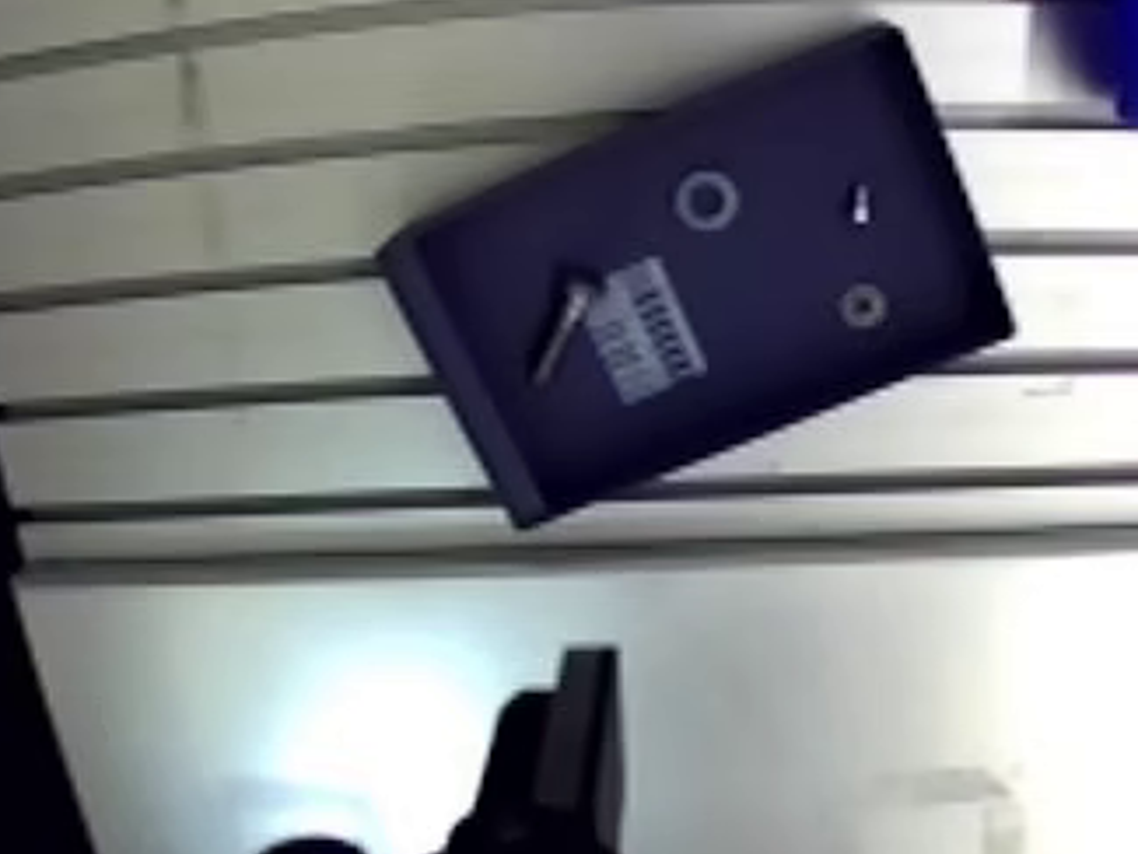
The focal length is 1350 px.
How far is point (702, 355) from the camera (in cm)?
52.3
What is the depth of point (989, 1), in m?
0.473
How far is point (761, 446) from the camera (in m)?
0.546
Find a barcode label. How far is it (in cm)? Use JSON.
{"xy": [646, 341], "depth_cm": 52.0}
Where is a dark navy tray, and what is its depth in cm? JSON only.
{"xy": [758, 218], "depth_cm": 50.0}
